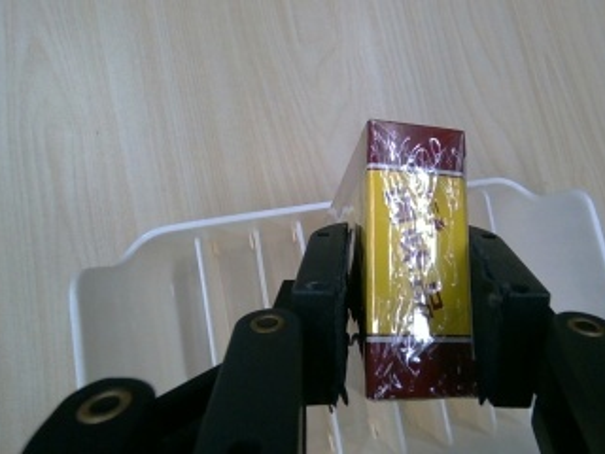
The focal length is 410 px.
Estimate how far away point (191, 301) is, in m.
0.25
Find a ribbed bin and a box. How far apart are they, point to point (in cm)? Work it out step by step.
Ribbed bin: pixel (150, 284), depth ≈ 24.2 cm
Box: pixel (416, 260), depth ≈ 8.7 cm
Gap across the image ≈ 13.9 cm
Depth gap = 24.2 - 8.7 = 15.5 cm
Straight-line distance = sqrt(gap across the image^2 + depth gap^2) = sqrt(13.9^2 + 15.5^2) = 20.8 cm
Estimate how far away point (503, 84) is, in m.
0.31
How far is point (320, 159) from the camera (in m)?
0.28
